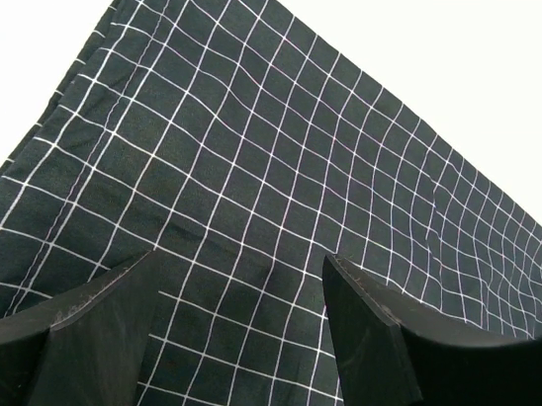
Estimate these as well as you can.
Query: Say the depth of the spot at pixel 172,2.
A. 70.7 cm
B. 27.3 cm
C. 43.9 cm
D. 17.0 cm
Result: D
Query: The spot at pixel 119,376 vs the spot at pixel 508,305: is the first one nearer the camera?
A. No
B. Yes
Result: B
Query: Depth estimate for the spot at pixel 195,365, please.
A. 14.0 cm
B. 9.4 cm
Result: A
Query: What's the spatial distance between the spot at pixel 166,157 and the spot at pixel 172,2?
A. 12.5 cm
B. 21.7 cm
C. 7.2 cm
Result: C
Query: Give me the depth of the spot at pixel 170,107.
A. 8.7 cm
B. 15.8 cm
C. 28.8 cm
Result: B
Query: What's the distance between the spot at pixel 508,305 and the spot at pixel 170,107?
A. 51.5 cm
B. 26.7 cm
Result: B
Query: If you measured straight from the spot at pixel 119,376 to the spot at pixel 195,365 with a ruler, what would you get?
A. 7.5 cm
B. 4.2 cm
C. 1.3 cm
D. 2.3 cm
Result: B
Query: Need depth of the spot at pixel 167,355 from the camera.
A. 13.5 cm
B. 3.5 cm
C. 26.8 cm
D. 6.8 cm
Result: A
